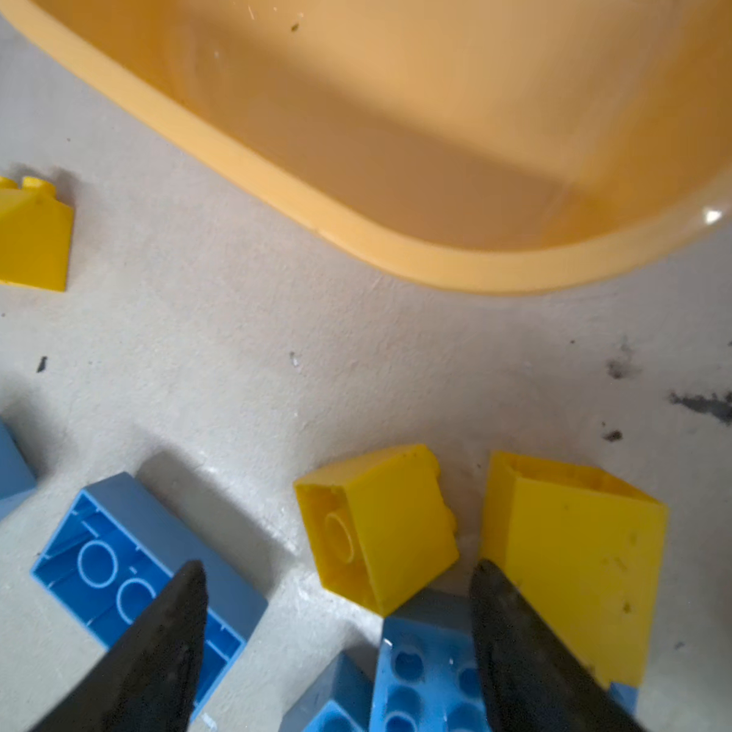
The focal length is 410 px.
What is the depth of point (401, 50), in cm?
12.6
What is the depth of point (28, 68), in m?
0.152
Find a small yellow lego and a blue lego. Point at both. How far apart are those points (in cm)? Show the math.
Small yellow lego: pixel (376, 525), depth ≈ 10.3 cm
Blue lego: pixel (426, 665), depth ≈ 10.6 cm
Difference across the image ≈ 3.8 cm
Depth difference = 10.6 - 10.3 = 0.3 cm
Distance = sqrt(difference across the image^2 + depth difference^2) = sqrt(3.8^2 + 0.3^2) = 3.8 cm
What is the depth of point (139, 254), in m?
0.144
